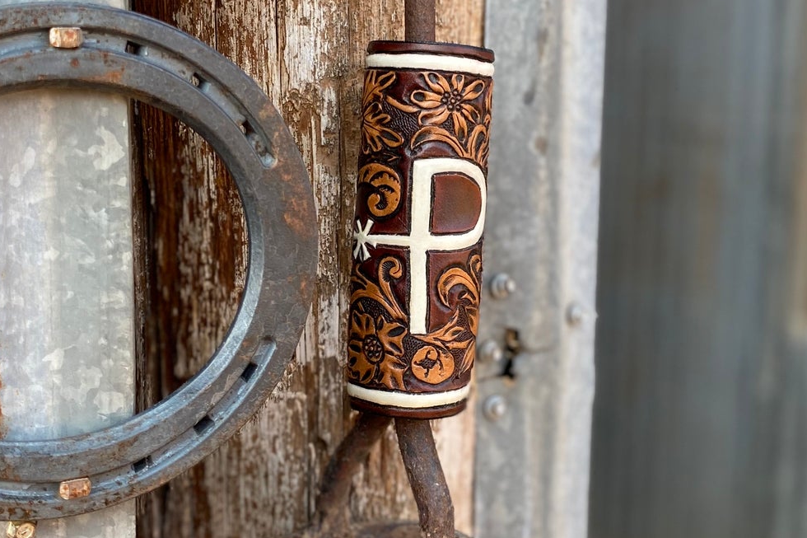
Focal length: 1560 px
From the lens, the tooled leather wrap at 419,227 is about 39.9cm away.
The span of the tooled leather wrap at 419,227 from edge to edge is 3.3cm.
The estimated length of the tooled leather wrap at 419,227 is 9.6cm.
